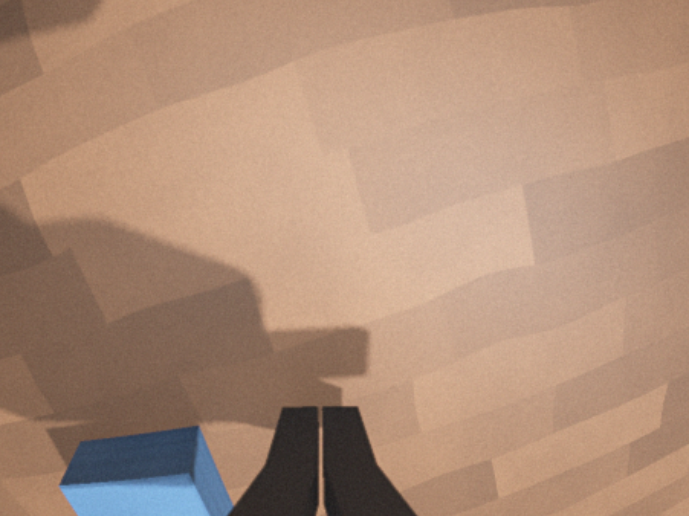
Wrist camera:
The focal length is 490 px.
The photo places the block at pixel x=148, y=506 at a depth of 85 mm.
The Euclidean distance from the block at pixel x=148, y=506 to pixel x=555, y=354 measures 96 mm.
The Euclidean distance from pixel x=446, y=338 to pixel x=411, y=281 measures 16 mm.
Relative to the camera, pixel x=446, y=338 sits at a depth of 100 mm.
